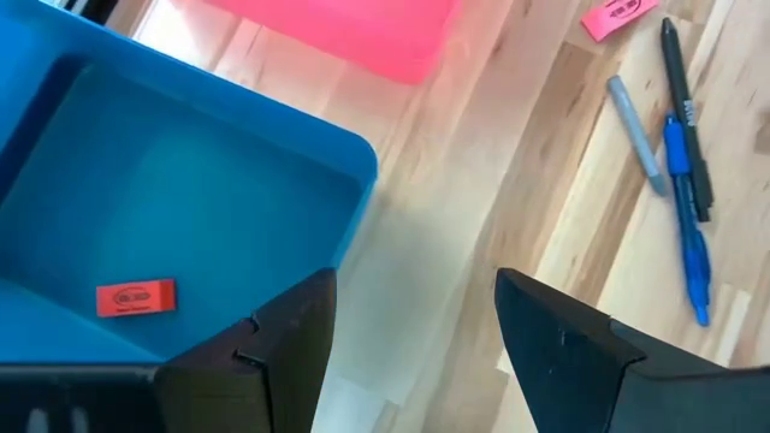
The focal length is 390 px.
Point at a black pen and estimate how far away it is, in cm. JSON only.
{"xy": [669, 37], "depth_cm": 26.9}
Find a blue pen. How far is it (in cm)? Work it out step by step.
Position in the image: (693, 242)
Opposite edges: (673, 114), (706, 325)
Span in pixels = √((706 − 673)² + (325 − 114)²) = 214 px
True span ≈ 14.1 cm
Distance from the camera = focal length × true span ÷ span in pixels = 390 × 14.1 ÷ 214 = 25.7 cm
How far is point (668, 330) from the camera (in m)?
0.251
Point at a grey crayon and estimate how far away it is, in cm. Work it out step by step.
Position in the image: (627, 112)
Opposite edges: (611, 77), (665, 195)
Span in pixels = √((665 − 611)² + (195 − 77)²) = 130 px
True span ≈ 8.8 cm
Distance from the camera = focal length × true span ÷ span in pixels = 390 × 8.8 ÷ 130 = 26.4 cm
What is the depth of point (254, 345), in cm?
6.2
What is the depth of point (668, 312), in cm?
25.2
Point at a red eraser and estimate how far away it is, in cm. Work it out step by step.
Position in the image: (146, 296)
Opposite edges: (98, 302), (173, 294)
Span in pixels = √((173 − 98)² + (302 − 294)²) = 75 px
True span ≈ 4.9 cm
Distance from the camera = focal length × true span ÷ span in pixels = 390 × 4.9 ÷ 75 = 25.5 cm
